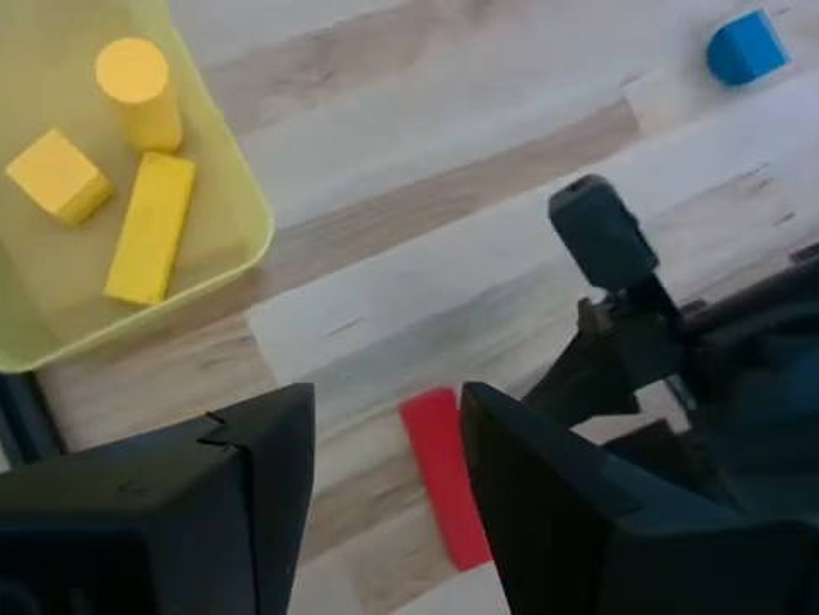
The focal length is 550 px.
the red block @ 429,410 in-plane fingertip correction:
right 0.039 m / down 0.097 m
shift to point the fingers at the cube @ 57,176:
left 0.139 m / up 0.029 m
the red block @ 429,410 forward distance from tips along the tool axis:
0.169 m
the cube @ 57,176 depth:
0.250 m
